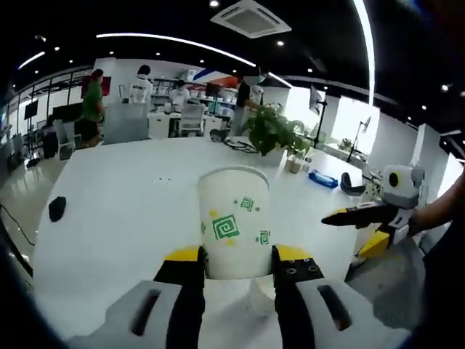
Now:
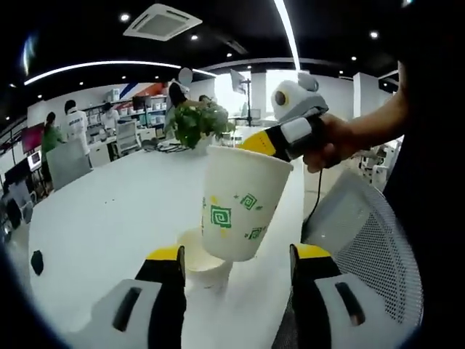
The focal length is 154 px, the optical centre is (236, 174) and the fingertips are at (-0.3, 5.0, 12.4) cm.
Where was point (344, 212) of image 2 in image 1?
[388, 269]
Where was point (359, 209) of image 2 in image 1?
[401, 269]
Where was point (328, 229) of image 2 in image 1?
[369, 280]
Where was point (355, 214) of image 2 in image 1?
[397, 272]
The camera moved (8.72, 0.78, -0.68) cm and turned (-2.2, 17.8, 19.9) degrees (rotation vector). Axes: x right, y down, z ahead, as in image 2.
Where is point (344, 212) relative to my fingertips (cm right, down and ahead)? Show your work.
In image 1: (388, 269)
Lens distortion: too large to triangulate
Estimated depth ~ 25.5 cm
Right of the camera ~ 22.4 cm
Down from the camera ~ 8.0 cm
Offset = (right, down, depth) - fingertips = (22.4, 8.0, 25.5) - (-0.3, 5.0, 12.4) = (22.7, 3.0, 13.1) cm
Between the fingers? no
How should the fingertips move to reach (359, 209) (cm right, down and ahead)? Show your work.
In image 1: (401, 269)
Lens distortion: too large to triangulate
Estimated depth ~ 21.4 cm
Right of the camera ~ 23.1 cm
Down from the camera ~ 6.5 cm
Offset = (right, down, depth) - fingertips = (23.1, 6.5, 21.4) - (-0.3, 5.0, 12.4) = (23.4, 1.5, 9.0) cm
Between the fingers? no
